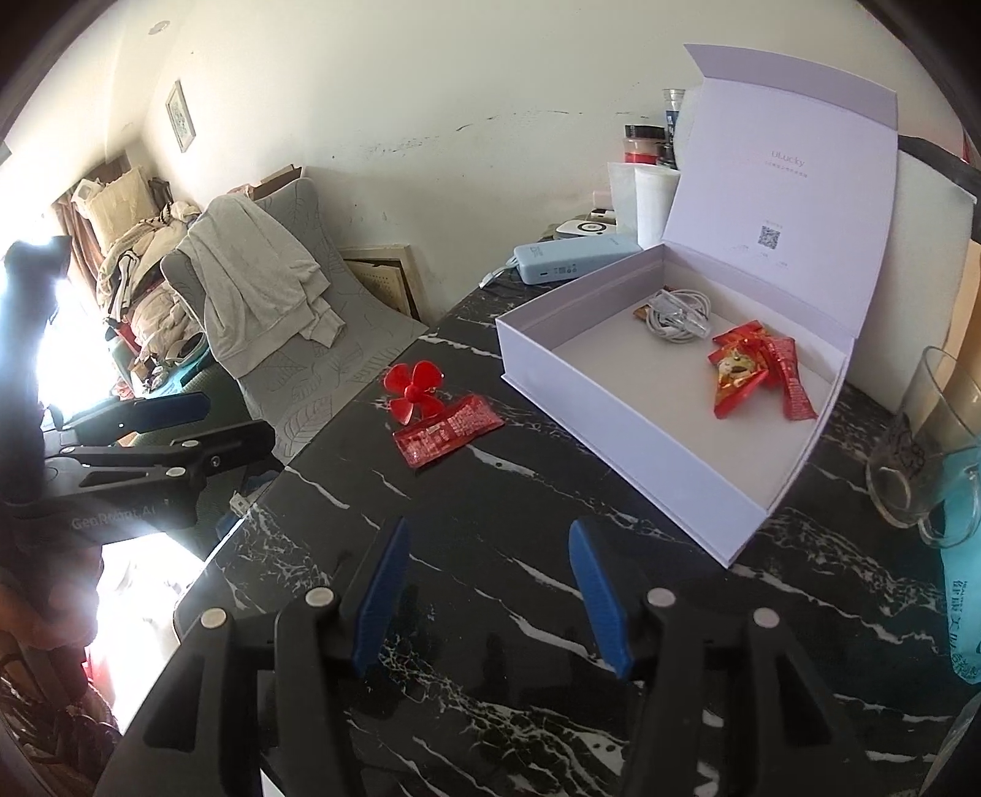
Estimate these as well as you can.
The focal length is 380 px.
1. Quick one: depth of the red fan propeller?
28.5 centimetres.
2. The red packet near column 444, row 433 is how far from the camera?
27.3 centimetres.
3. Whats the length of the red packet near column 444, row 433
7.5 centimetres.
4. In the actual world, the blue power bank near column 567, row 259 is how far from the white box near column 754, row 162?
24.3 centimetres.
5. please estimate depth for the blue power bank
39.4 centimetres.
